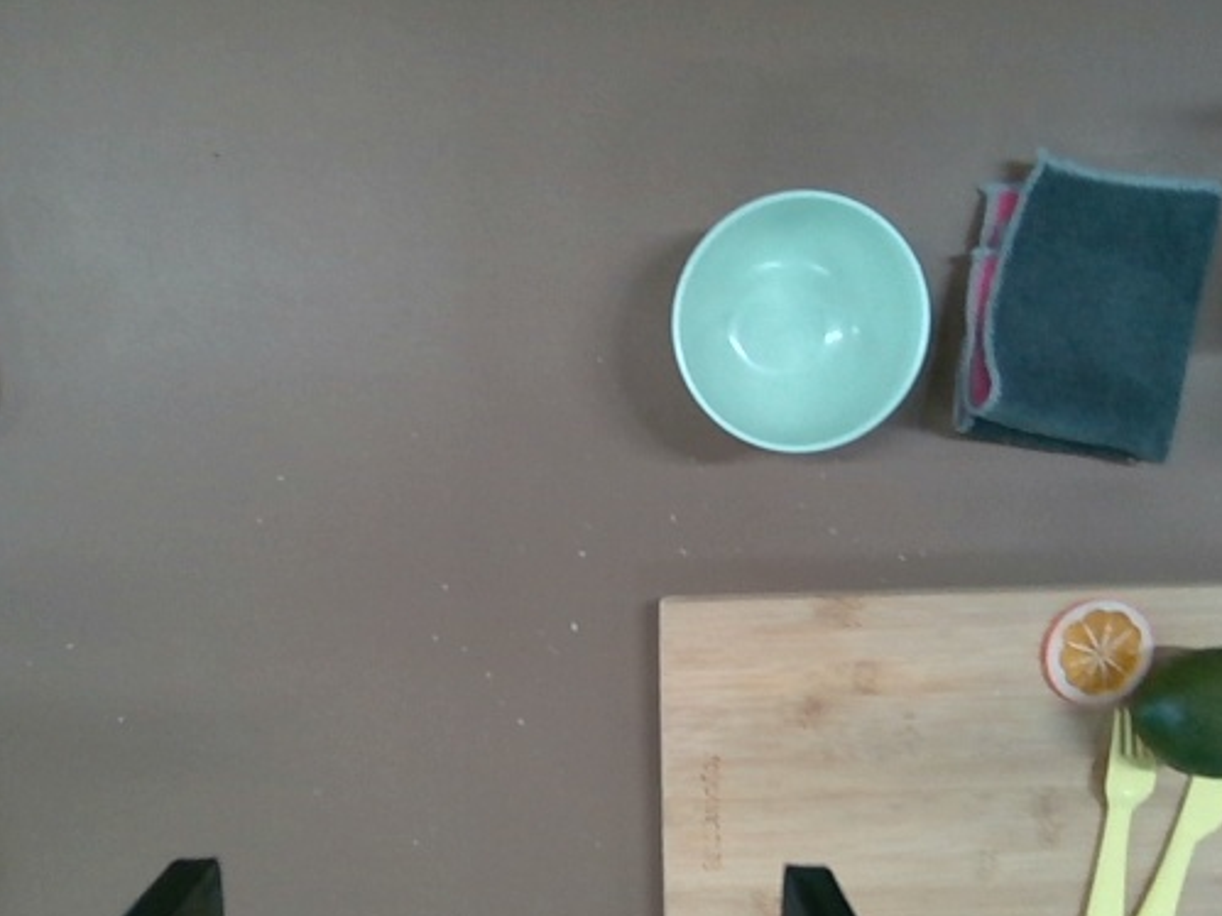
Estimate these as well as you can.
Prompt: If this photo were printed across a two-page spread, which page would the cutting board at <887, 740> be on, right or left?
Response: right

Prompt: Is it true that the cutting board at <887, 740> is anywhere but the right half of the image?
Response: no

